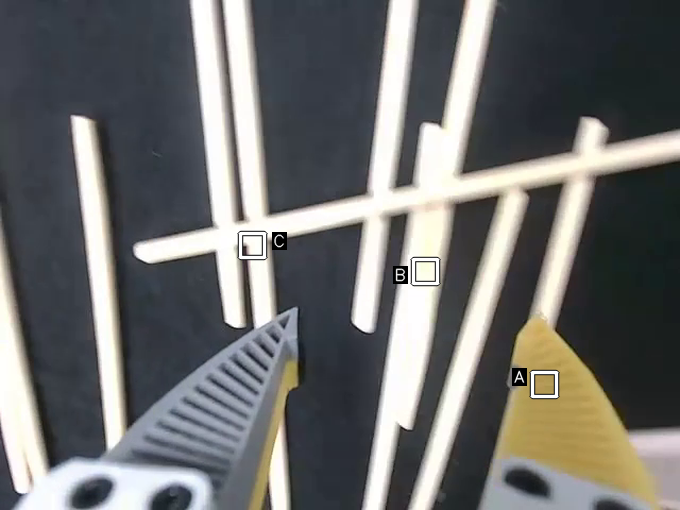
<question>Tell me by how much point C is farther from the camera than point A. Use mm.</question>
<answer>Approx. 53 millimetres.</answer>
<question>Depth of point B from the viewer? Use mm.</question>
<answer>Approx. 157 millimetres.</answer>
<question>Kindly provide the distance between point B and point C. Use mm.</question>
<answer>Approx. 57 millimetres.</answer>
